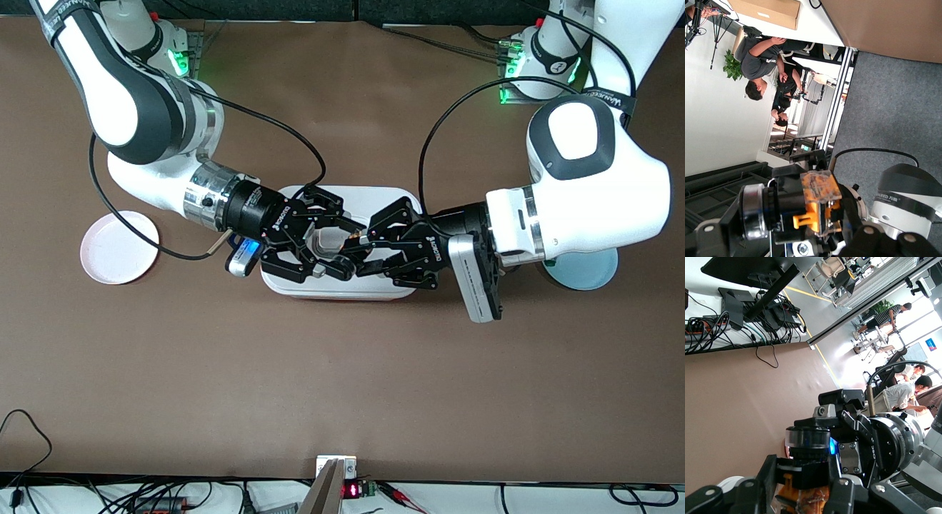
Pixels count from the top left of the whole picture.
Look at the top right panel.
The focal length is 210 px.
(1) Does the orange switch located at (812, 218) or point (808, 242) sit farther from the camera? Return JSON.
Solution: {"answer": "point (808, 242)"}
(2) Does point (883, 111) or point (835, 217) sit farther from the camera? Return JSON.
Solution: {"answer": "point (883, 111)"}
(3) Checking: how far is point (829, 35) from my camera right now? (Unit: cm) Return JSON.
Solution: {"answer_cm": 115.3}
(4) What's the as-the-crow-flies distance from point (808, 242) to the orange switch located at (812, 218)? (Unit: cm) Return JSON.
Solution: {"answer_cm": 4.5}
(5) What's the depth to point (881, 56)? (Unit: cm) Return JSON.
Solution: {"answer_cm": 126.1}
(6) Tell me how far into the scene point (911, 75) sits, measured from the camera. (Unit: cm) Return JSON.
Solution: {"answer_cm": 121.0}
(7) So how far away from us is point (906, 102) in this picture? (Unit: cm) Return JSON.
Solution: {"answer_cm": 123.0}
